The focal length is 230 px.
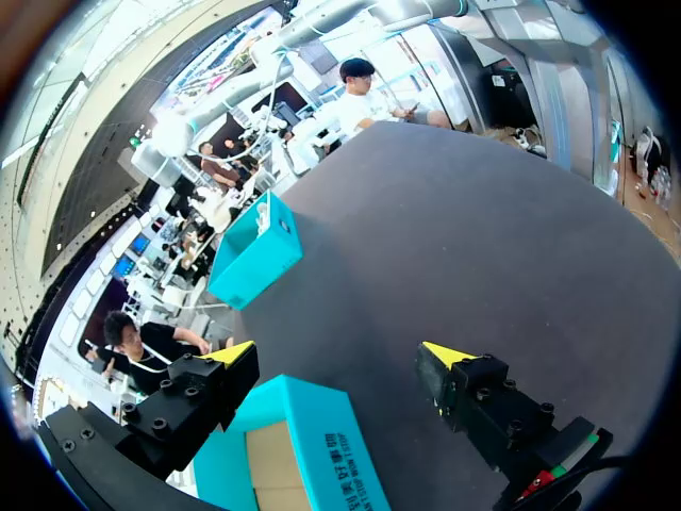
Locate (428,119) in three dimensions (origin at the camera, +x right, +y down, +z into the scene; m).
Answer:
(0.610, -0.957, 1.224)

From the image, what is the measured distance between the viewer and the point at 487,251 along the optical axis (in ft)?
1.066

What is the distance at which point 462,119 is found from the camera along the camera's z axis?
163.0 centimetres

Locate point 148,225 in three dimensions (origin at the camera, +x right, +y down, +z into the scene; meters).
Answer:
(-5.073, -0.950, 4.370)

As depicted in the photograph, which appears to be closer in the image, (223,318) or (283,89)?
(223,318)

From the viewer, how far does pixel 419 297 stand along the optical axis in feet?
1.187

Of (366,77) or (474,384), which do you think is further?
(366,77)

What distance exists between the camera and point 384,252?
0.473 metres

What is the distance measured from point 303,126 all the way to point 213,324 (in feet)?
7.019

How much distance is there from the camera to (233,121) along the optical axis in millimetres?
4281

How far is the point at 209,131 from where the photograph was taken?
14.134ft

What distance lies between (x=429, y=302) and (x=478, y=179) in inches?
12.50

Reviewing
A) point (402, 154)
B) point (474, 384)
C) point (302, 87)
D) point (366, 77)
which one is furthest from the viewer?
point (302, 87)

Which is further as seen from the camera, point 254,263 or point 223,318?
point 223,318

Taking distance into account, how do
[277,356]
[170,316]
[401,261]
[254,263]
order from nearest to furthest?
[401,261] → [277,356] → [254,263] → [170,316]

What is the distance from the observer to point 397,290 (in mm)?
398

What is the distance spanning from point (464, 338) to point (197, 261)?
120.35 inches

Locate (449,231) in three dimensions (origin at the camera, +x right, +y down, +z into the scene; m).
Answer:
(0.216, -0.057, 0.399)

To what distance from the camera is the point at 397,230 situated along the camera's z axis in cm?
48.8

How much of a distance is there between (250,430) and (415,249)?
20.99 inches

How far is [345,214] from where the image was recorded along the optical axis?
654 millimetres

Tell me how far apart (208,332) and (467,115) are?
313.3 cm

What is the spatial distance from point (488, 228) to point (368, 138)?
803 millimetres
